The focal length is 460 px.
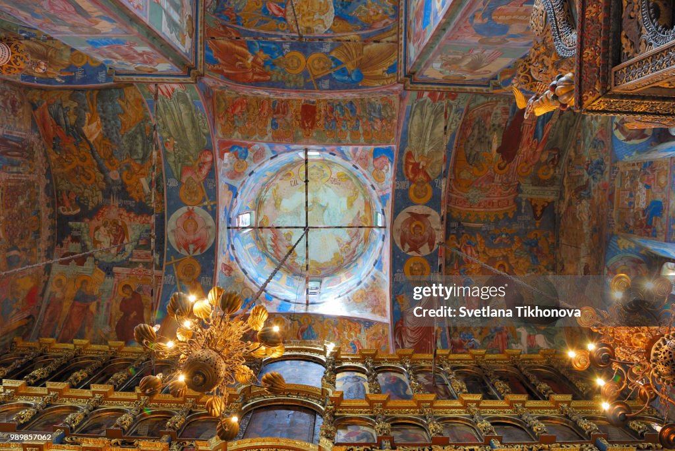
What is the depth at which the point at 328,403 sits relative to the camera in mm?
7504

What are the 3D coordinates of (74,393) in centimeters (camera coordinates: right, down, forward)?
(-439, 281, 777)

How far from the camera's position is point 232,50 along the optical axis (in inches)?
409

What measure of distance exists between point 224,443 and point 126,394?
221 cm

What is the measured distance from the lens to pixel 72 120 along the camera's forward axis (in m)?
11.1

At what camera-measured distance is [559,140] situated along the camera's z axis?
11.1 metres

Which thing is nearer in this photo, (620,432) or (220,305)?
(220,305)

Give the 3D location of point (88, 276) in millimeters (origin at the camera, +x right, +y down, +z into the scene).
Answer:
(-6594, 1345, 12320)

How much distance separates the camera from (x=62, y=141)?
37.5 feet

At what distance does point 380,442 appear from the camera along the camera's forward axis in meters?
6.68

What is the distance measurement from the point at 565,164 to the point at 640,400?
19.0ft

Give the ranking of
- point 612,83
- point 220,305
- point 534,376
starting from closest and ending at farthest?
point 612,83 → point 220,305 → point 534,376

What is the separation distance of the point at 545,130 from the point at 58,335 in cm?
1306

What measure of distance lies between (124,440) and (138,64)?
646 cm

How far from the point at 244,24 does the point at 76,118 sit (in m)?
4.69

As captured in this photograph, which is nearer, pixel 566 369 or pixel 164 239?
pixel 566 369

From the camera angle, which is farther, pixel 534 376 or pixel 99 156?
pixel 99 156

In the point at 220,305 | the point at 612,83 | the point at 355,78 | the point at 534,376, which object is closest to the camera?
the point at 612,83

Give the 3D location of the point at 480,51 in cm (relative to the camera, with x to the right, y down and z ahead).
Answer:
(238, -291, 775)

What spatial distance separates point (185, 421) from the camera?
7363 millimetres

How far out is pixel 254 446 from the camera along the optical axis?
6.73 meters

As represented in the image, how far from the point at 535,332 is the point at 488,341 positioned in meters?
1.16

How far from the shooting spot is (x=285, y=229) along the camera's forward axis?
48.4ft
